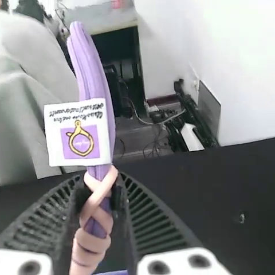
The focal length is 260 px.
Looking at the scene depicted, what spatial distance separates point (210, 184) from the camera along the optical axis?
1.634 feet

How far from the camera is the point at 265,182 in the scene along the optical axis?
19.03 inches

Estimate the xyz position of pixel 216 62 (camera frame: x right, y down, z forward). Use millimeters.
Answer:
(310, -296, 1048)

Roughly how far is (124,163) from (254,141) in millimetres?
274

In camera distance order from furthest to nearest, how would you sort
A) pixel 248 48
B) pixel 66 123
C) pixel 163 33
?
pixel 163 33, pixel 248 48, pixel 66 123

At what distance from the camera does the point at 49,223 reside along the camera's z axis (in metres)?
0.094

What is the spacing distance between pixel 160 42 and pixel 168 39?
5.2 centimetres

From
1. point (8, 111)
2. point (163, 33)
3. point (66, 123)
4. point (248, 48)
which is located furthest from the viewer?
point (163, 33)

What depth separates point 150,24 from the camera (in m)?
1.567

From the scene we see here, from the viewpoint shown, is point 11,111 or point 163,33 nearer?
point 11,111

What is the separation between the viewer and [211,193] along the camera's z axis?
0.485m

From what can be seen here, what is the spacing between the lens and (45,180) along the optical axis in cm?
58.7

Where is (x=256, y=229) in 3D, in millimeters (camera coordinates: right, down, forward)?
(185, 143, 426)

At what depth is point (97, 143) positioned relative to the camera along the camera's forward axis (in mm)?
122

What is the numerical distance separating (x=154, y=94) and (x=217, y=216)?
57.44 inches

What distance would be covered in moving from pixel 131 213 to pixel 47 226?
0.032 m

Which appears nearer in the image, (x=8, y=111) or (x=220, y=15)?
(x=8, y=111)

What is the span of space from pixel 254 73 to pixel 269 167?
16.47 inches

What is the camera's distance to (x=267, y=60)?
0.735 m

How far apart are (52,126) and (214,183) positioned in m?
0.427

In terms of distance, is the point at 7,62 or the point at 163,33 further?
the point at 163,33

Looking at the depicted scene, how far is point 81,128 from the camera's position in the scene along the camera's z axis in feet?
0.400

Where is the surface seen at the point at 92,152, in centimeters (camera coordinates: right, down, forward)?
(-2.1, 0.7, 12.2)
